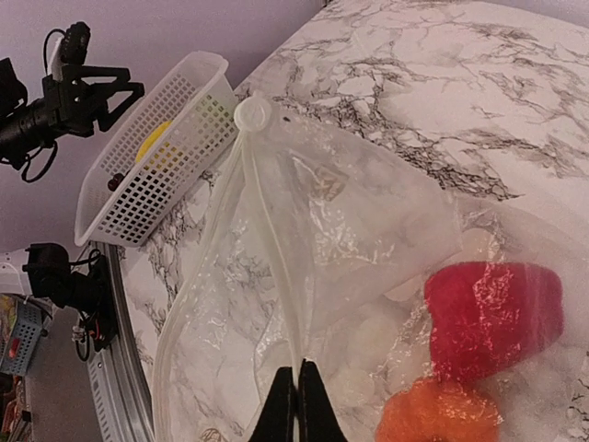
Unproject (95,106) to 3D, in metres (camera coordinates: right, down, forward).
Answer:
(-0.206, -0.121, 0.284)

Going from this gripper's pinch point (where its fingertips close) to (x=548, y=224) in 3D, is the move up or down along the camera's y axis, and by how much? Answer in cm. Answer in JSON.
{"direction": "up", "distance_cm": 4.7}

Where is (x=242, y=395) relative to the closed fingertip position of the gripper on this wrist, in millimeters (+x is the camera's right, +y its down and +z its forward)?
(-43, 114, 171)

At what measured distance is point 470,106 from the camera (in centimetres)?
27.3

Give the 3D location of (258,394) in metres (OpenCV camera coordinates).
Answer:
(-0.026, 0.159, 0.256)

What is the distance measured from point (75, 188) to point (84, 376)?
39.0 cm

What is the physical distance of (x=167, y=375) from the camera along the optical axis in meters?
0.327

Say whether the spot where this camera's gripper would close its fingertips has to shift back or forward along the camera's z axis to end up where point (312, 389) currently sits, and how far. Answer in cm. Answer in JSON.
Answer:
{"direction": "back", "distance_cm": 1.7}

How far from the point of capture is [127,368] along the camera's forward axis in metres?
0.372

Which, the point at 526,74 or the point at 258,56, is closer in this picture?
the point at 526,74

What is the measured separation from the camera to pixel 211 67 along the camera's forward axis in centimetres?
44.9

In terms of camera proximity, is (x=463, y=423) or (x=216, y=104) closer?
(x=463, y=423)

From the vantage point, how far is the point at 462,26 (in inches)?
12.86

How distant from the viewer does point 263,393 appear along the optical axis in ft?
0.826

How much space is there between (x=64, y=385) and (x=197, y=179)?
486 millimetres

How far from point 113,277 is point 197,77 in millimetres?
407

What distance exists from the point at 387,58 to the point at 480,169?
220mm

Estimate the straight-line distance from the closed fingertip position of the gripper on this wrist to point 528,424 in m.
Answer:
0.185

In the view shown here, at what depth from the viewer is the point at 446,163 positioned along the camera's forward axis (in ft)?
0.864

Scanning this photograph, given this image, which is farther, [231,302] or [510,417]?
[231,302]

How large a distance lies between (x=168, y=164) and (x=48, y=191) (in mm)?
378

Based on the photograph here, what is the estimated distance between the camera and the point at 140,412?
0.322 metres

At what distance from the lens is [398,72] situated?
13.81 inches

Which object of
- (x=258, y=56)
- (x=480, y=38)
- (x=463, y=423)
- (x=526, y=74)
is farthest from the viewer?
(x=258, y=56)

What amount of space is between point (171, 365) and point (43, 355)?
54.1 cm

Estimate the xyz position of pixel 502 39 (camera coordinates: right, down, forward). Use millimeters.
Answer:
(263, -219, 283)

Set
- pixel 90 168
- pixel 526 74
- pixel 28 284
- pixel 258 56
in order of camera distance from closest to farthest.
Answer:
pixel 526 74 → pixel 28 284 → pixel 90 168 → pixel 258 56
